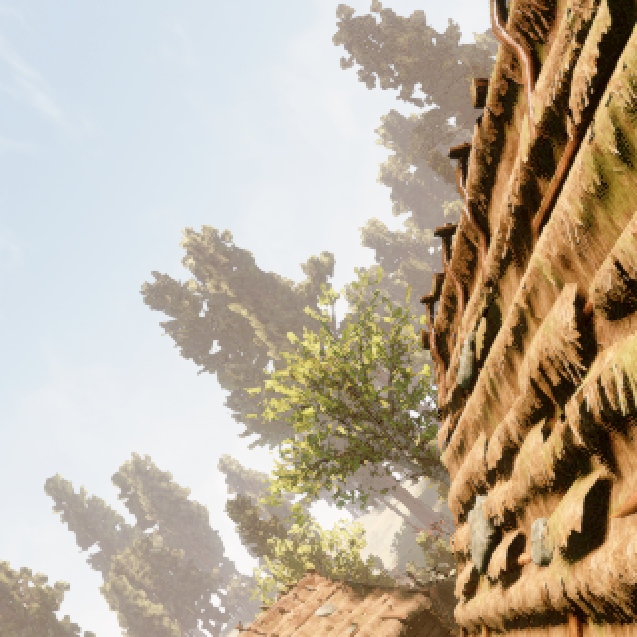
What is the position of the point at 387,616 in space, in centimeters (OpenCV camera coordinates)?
(281, 1232, 2490)

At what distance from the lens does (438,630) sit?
25.5 metres

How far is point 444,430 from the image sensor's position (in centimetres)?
1221

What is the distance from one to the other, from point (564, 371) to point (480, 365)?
11.5 ft

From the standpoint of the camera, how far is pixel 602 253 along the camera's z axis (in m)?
4.75

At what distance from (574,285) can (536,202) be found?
1411mm

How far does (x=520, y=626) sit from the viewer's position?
23.2 ft

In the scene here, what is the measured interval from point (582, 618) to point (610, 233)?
3.05 m

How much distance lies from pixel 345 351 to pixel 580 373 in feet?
80.7

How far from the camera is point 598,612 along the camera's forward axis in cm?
461

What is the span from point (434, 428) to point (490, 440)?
22607mm

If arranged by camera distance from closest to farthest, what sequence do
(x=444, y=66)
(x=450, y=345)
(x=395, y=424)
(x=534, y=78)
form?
1. (x=534, y=78)
2. (x=450, y=345)
3. (x=395, y=424)
4. (x=444, y=66)

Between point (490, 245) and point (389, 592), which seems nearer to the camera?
point (490, 245)

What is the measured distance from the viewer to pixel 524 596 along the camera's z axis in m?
6.21

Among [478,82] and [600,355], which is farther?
[478,82]

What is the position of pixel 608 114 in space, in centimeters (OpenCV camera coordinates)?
(178, -121, 437)

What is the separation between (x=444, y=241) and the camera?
34.0ft

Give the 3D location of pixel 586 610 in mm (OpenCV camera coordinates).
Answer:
(2054, 2275, 4802)

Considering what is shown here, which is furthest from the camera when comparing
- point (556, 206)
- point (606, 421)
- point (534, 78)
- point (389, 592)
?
point (389, 592)

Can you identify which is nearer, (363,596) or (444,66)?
(363,596)

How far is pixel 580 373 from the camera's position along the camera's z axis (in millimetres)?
5300

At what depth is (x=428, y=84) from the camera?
8352 centimetres

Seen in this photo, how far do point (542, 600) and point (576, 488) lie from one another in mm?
1392
